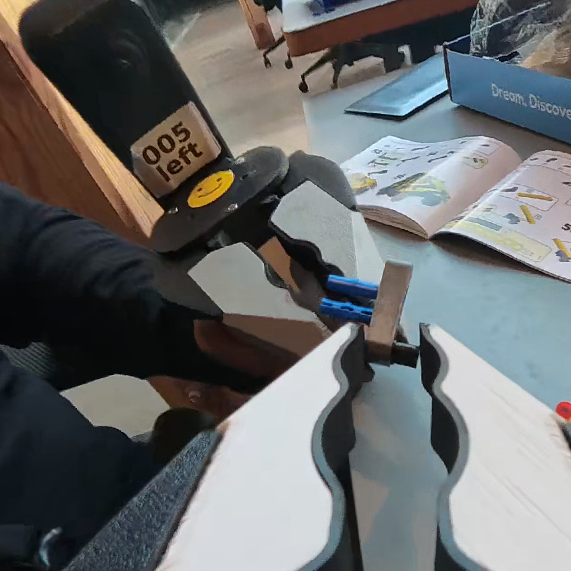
i need the depth for the grey beam at pixel (389, 309)
Report lengths in m. Format: JSON
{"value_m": 0.140}

Please tell me the depth of the point at (566, 42) as seen from the camera. Report lengths in m. Format: JSON
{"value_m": 0.427}

Report the point-to-point distance between the table at pixel (523, 319) and the grey beam at pixel (389, 309). Report lengths in m. Format: JSON
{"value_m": 0.184}

